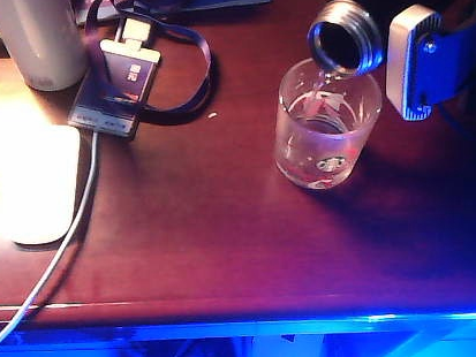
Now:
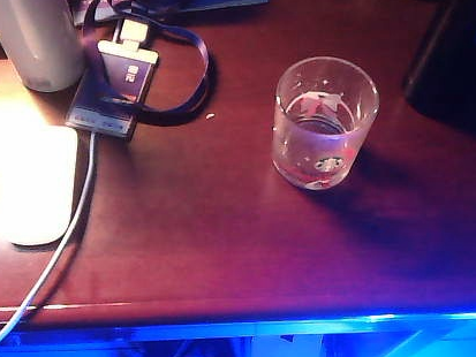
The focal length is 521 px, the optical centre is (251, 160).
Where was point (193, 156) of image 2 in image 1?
[194, 155]
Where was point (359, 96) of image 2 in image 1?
[361, 95]
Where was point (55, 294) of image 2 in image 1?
[58, 293]
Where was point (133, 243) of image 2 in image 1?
[134, 242]
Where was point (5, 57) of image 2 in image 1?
[7, 55]
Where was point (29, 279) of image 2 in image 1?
[31, 278]
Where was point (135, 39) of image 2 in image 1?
[137, 38]
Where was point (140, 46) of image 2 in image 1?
[142, 45]
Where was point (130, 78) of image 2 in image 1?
[132, 78]
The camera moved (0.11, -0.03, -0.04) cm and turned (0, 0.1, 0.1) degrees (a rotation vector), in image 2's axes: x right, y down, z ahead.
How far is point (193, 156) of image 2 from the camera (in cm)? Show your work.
In image 1: (194, 155)
Lens distortion: small
With the camera's turn undone = (194, 155) rotated by (0, -0.1, -0.1) degrees = (193, 155)
Shift in y = 155 - 156 = -1 px, too small to triangulate
Depth ≈ 47.7 cm
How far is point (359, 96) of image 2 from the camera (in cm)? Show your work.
In image 1: (361, 95)
Lens distortion: small
With the camera's turn undone = (361, 95) rotated by (0, -0.1, -0.1) degrees = (360, 95)
Shift in x = 360 - 359 = 1 px, too small to triangulate
Depth ≈ 42.0 cm
